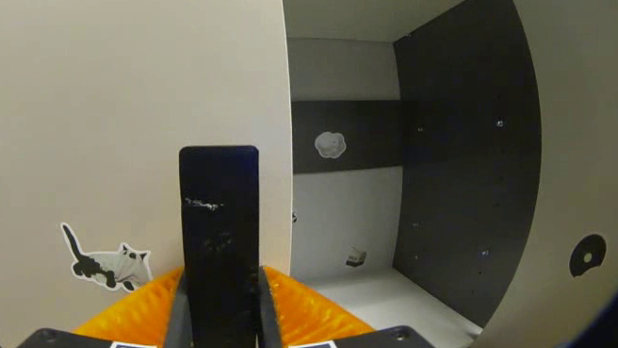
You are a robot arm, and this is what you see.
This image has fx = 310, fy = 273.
Q: Give me the depth of pixel 469,162. Report lengths in centimetres. Answer in JSON.
A: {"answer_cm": 33.5}
Q: What's the camera depth reading for pixel 181,321 in centimetres? Answer in JSON.
A: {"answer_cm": 9.3}
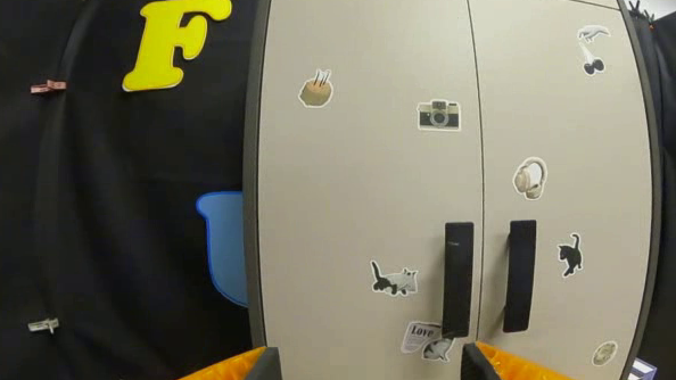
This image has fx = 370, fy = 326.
Q: Give me the depth of pixel 147,357. Report lengths in centimetres. Answer in JSON.
A: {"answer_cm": 81.8}
Q: What's the camera depth reading for the pale double-door shoe cabinet at 367,197 in centimetres? Answer in JSON.
A: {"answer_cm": 39.6}
